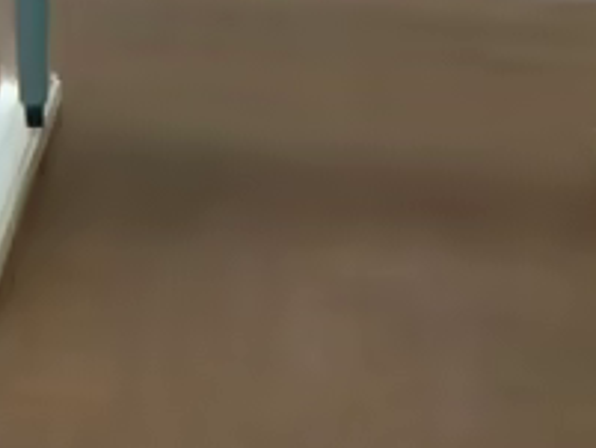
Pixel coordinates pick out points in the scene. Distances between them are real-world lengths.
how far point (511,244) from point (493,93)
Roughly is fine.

5 inches

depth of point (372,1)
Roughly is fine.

23 inches

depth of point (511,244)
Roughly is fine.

16 inches

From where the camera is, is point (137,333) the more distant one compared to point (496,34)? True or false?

False

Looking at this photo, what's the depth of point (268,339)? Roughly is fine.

13 inches

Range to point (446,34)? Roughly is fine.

21 inches

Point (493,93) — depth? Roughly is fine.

20 inches

